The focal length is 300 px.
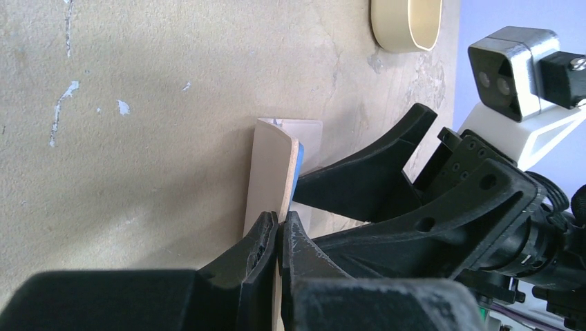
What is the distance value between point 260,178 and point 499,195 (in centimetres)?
12.4

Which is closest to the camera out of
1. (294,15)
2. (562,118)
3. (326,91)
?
(562,118)

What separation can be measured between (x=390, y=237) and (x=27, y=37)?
0.179 meters

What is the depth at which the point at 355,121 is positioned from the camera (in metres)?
0.318

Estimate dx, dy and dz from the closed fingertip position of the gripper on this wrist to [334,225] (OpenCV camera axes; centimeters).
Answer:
(4.7, 3.6, 16.6)

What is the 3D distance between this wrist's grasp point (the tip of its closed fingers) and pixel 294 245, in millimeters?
53

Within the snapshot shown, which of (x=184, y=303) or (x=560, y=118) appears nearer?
(x=184, y=303)

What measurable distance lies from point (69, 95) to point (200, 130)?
6.6 centimetres

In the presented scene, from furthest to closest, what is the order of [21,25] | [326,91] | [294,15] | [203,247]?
[326,91], [294,15], [203,247], [21,25]

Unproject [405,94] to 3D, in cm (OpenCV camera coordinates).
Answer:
(14.8, -10.3, 40.8)

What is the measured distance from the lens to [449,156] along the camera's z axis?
8.00 inches

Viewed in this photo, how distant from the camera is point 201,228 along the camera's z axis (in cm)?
19.0

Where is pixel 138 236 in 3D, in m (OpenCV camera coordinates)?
(-0.086, 0.037, 0.160)

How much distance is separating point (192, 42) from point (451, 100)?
1.849 feet

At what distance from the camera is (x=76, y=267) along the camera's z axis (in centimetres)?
14.4

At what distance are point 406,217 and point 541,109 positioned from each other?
94 mm

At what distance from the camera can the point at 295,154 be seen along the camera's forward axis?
143 mm

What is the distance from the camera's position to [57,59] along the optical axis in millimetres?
124

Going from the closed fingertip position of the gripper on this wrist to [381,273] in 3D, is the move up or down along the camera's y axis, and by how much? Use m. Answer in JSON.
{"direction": "down", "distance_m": 0.033}

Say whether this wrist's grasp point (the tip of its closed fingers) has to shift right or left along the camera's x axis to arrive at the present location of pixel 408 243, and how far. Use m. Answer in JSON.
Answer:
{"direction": "right", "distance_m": 0.065}

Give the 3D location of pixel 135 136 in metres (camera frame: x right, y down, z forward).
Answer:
(-0.083, -0.017, 0.152)

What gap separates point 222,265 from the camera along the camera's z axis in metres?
0.079

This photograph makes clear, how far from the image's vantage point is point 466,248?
0.143 meters

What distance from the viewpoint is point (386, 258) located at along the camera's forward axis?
15.8cm

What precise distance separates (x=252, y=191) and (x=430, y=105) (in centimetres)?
41.1

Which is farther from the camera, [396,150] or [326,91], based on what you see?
[326,91]

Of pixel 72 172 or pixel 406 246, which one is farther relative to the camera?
pixel 406 246
